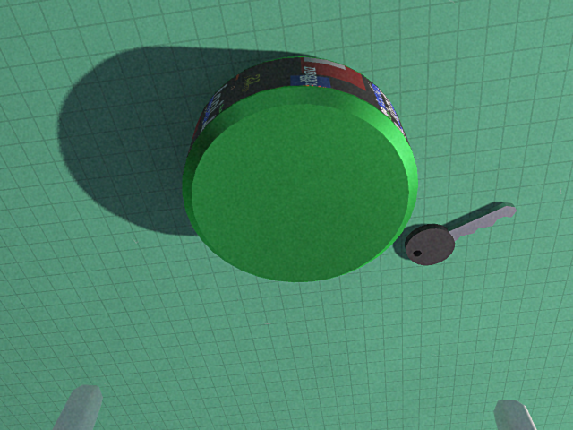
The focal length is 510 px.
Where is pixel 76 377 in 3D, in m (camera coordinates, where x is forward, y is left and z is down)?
(0.299, 0.123, 0.095)

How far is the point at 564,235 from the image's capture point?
0.774 feet

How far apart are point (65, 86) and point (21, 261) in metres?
0.10

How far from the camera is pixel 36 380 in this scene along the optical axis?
0.30 metres

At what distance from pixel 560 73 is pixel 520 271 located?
10.1cm

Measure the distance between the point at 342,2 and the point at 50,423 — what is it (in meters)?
0.31

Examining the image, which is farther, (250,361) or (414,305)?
(250,361)

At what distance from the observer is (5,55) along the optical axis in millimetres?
184

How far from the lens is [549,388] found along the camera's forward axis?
1.010 ft

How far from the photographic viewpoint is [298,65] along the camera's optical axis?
17.4 centimetres

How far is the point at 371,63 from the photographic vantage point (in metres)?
0.19

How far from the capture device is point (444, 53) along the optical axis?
18.5cm

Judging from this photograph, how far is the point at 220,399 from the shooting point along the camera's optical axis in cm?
31.3

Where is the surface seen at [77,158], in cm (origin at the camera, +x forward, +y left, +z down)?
(21.0, 8.6, -2.3)

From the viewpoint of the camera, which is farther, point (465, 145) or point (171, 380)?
point (171, 380)

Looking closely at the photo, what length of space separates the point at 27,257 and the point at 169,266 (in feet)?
0.22

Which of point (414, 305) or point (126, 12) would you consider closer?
point (126, 12)
